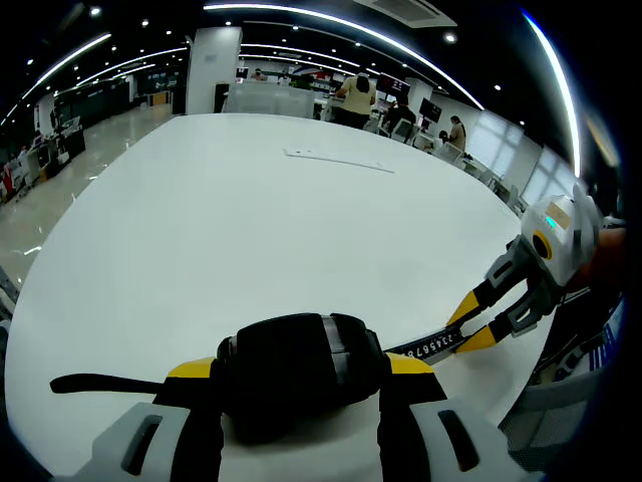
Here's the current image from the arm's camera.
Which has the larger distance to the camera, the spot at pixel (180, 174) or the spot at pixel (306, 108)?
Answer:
the spot at pixel (306, 108)
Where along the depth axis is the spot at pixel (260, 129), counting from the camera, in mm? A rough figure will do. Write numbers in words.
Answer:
five hundred eighty-seven millimetres
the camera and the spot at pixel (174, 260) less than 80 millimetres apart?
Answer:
no
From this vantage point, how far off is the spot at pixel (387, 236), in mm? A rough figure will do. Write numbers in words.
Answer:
two hundred ninety-one millimetres
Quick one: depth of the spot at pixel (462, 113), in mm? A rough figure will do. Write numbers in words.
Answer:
three thousand nine hundred thirty-two millimetres
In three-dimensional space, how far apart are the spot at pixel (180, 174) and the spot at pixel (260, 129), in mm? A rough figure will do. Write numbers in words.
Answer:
three hundred ninety-two millimetres
